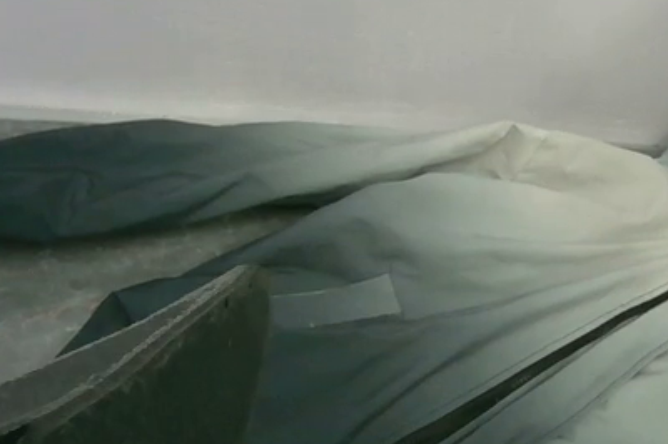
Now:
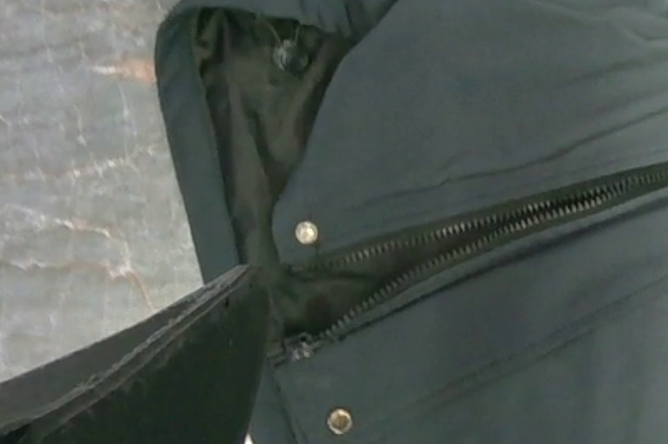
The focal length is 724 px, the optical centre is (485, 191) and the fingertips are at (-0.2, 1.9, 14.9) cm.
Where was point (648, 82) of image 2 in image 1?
[398, 366]
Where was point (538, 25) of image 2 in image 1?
[308, 348]
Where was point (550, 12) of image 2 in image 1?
[313, 335]
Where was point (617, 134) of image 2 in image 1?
[388, 411]
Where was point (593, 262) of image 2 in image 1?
out of view
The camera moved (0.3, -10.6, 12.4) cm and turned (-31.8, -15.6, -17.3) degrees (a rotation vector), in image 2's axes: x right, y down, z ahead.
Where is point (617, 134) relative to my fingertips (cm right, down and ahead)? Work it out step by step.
Same point in image 1: (388, 411)
Lens distortion: small
Without the rotation = (388, 411) rotated by (31.8, 15.6, 17.3) degrees = (590, -6)
Shift in y = -6 − 134 = -140 px
Pixels from centre = -6 − 191 = -197 px
Depth = (focal length × move down − pixels from centre × move ahead) ÷ shift = (724 × (-10.6) − (-197) × 12.4) ÷ (-140) = (-7674.4 − (-2442.8)) ÷ (-140) = -5231.6 ÷ (-140) = 37.4 cm
Right of the camera = (x − centre x) × depth ÷ focal length = (617 − 485) × 37.4 ÷ 724 = 6.8 cm
Down from the camera = (y − centre y) × depth ÷ focal length = (134 − 191) × 37.4 ÷ 724 = -2.9 cm
Offset = (right, down, depth) − fingertips = (6.8, -2.9, 37.4) − (-0.2, 1.9, 14.9) = (7.0, -4.8, 22.5) cm
Between the fingers? no
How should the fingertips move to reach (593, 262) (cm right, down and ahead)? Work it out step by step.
Same point in image 1: out of view, so can't triangulate
Depth by eye ≈ 37.3 cm
Right of the camera = (x − centre x) × depth ÷ focal length = (593 − 485) × 37.3 ÷ 724 = 5.6 cm
Down from the camera = (y − centre y) × depth ÷ focal length = (262 − 191) × 37.3 ÷ 724 = 3.7 cm
Offset = (right, down, depth) − fingertips = (5.6, 3.7, 37.3) − (-0.2, 1.9, 14.9) = (5.8, 1.8, 22.4) cm
Between the fingers? no
